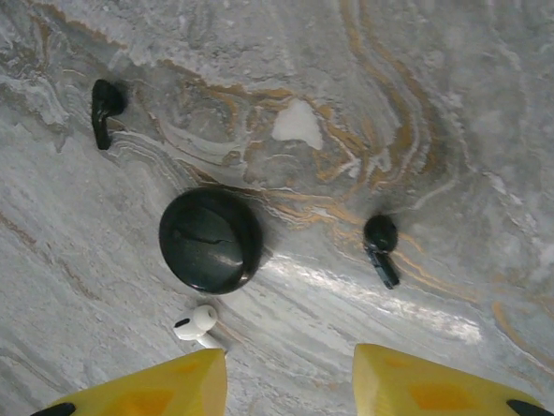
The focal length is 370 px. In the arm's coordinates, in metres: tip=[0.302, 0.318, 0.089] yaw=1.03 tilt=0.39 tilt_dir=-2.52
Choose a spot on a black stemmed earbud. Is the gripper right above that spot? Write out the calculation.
Black stemmed earbud: pixel (381, 236)
Going straight down, the gripper lands at: (347, 261)
Offset right in the picture ≈ 0.015 m
Offset up in the picture ≈ 0.016 m
Picture right, in the arm's axes = (cos(yaw), sin(yaw)) = (cos(1.03), sin(1.03)) = (0.515, 0.857)
Picture up, in the arm's axes = (-sin(yaw), cos(yaw)) = (-0.857, 0.515)
Move = offset right × picture right + offset up × picture up = 0.015 × (0.515, 0.857) + 0.016 × (-0.857, 0.515) = (-0.006, 0.021) m
Goal = tip + move = (0.302, 0.318) + (-0.006, 0.021) = (0.296, 0.339) m
Distance to move = √((-0.006)² + 0.021²) = 0.022 m
Lined up (within 0.02 m)? 0.022 ≥ 0.02, so no
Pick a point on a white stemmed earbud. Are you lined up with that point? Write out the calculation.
White stemmed earbud: pixel (194, 327)
Going straight down, the gripper lands at: (347, 261)
Offset right in the picture ≈ -0.074 m
Offset up in the picture ≈ -0.041 m
Picture right, in the arm's axes = (cos(yaw), sin(yaw)) = (cos(1.03), sin(1.03)) = (0.515, 0.857)
Picture up, in the arm's axes = (-sin(yaw), cos(yaw)) = (-0.857, 0.515)
Move = offset right × picture right + offset up × picture up = -0.074 × (0.515, 0.857) + (-0.041) × (-0.857, 0.515) = (-0.003, -0.085) m
Goal = tip + move = (0.302, 0.318) + (-0.003, -0.085) = (0.299, 0.233) m
Distance to move = √((-0.003)² + (-0.085)²) = 0.085 m
Lined up (within 0.02 m)? 0.085 ≥ 0.02, so no
